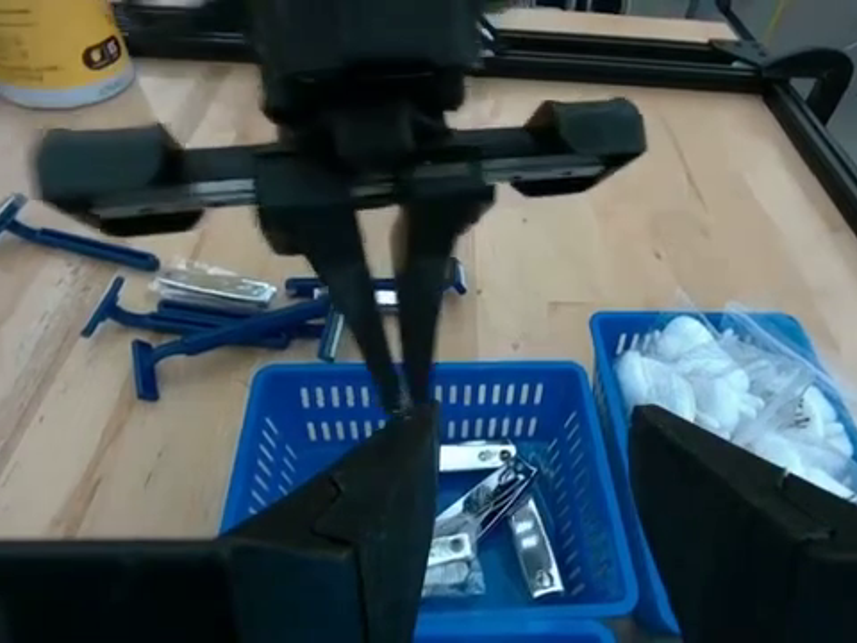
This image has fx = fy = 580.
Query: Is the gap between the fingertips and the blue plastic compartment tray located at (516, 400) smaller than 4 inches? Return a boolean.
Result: false
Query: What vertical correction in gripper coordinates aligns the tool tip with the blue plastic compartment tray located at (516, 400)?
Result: 3.1 inches down
